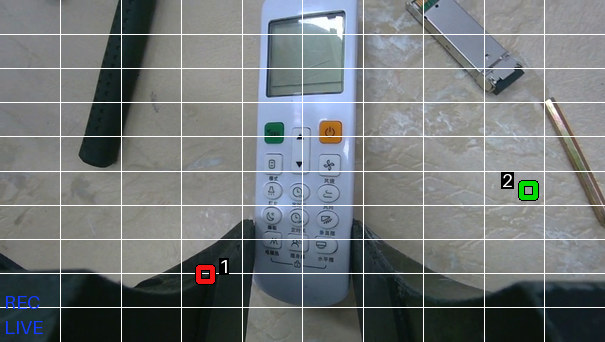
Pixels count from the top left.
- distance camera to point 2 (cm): 13.3
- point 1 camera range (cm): 8.0
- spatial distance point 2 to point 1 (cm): 13.5
